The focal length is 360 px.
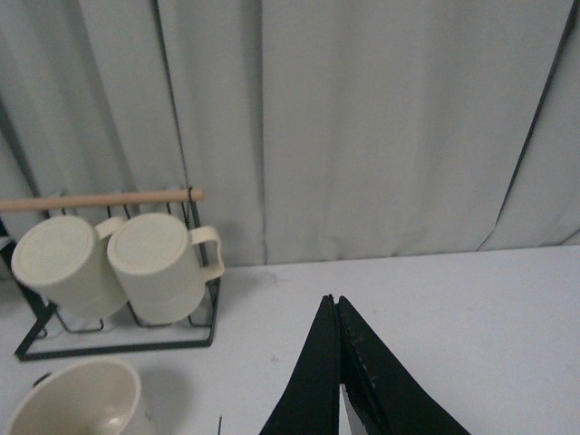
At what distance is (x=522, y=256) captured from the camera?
0.581 meters

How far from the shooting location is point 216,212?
0.493 metres

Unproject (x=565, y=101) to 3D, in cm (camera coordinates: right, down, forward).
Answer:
(31.7, -14.0, 41.3)

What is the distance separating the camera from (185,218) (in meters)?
0.422

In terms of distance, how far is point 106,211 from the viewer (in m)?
0.424

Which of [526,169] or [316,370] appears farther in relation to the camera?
[526,169]

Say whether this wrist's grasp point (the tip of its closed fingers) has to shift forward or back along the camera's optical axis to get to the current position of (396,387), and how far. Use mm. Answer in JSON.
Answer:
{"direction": "back", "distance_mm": 35}

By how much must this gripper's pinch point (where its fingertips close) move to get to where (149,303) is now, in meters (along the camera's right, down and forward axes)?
(-0.149, 0.059, 0.260)

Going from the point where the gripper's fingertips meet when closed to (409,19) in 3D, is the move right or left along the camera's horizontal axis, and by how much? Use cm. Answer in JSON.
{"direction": "right", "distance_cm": 11.4}

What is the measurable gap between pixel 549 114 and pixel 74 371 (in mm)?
569

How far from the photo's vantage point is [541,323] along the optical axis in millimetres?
458

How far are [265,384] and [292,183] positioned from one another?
0.240 metres

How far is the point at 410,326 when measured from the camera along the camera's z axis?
460mm

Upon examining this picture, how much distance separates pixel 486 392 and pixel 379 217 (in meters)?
0.247

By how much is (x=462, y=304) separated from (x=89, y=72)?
53.7 cm

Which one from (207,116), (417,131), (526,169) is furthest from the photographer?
(526,169)

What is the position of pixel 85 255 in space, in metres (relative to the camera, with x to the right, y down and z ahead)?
(-0.191, 0.031, 0.334)

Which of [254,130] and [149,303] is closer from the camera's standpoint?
[149,303]

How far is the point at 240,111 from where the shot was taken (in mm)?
409

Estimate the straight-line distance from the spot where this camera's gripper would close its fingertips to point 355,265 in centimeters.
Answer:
48.0

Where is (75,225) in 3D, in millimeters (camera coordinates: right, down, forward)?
(-210, 3, 350)

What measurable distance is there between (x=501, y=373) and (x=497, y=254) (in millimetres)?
246

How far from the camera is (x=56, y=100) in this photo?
15.01 inches

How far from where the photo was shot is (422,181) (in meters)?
0.482

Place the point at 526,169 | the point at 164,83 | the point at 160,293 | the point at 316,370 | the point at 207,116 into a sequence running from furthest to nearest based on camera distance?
the point at 526,169
the point at 207,116
the point at 164,83
the point at 160,293
the point at 316,370

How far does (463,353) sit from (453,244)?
0.193 m

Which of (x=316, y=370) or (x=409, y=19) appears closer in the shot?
(x=316, y=370)
